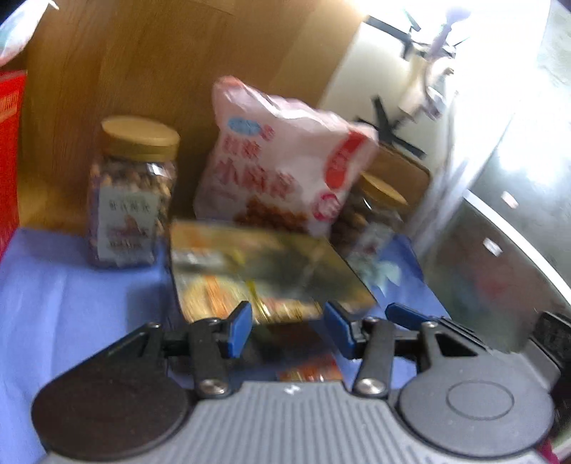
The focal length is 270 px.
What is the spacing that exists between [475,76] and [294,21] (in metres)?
0.491

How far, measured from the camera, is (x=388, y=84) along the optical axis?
1.204ft

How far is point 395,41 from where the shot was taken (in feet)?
1.032

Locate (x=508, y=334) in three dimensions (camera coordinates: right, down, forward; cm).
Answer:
(49.0, 20.4, 42.9)

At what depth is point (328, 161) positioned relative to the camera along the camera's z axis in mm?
336

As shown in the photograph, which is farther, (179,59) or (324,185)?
(324,185)

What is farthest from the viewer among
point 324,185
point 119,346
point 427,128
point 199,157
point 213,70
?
point 427,128

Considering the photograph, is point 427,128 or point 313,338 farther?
point 427,128

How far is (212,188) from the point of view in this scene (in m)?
0.302

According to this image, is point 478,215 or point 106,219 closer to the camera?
point 106,219

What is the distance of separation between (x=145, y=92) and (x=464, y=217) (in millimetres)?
669

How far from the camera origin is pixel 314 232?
1.197ft

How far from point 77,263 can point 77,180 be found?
10.7 cm

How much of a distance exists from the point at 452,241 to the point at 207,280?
0.592 meters

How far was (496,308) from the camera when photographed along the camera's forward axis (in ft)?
1.526

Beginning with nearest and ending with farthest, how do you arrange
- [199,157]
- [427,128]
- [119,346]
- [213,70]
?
[119,346] < [213,70] < [199,157] < [427,128]

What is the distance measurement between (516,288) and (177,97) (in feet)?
2.319

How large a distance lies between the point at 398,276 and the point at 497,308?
274 mm

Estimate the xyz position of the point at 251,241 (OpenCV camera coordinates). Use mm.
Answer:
(-42, -4, 272)

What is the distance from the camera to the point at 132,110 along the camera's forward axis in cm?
23.5

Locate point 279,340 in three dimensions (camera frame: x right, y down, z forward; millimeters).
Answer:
(-11, 80, 215)

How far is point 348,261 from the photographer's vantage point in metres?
0.434

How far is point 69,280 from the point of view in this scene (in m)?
0.202
